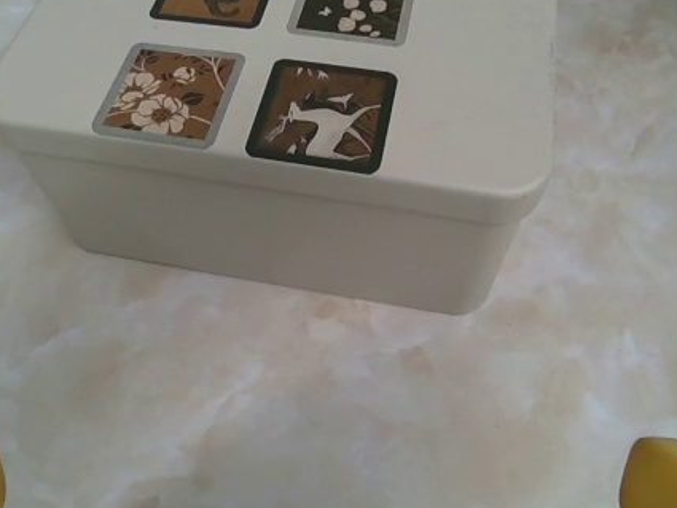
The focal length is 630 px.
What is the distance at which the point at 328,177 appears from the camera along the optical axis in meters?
0.179

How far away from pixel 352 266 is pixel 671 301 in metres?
0.126

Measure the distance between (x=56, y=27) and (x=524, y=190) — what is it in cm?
16.3

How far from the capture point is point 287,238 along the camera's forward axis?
216 mm

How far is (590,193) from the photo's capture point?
0.895 ft

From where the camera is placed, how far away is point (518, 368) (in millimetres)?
234

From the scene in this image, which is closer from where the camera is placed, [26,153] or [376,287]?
[26,153]

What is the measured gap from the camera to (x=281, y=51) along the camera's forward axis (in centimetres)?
19.9

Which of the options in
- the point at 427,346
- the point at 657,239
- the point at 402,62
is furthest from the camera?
the point at 657,239

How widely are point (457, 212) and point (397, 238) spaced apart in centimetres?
2.6

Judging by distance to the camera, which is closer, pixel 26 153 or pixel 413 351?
pixel 26 153

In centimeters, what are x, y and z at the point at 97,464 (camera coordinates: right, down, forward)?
(-8.4, 7.4, 21.6)

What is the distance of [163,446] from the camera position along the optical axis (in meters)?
0.220

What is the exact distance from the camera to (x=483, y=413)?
22.6cm

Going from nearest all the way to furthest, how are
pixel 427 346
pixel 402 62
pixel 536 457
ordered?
pixel 402 62 → pixel 536 457 → pixel 427 346

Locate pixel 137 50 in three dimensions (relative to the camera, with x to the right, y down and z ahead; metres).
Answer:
(-0.066, -0.067, 0.201)

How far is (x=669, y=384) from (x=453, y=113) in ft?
0.427

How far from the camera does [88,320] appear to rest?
244 mm

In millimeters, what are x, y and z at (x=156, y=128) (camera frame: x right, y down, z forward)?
(-54, -38, 184)

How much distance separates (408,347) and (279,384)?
50 millimetres

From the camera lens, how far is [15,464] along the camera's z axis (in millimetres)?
216

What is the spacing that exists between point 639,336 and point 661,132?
10.5cm

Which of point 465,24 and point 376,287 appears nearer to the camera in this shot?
point 465,24
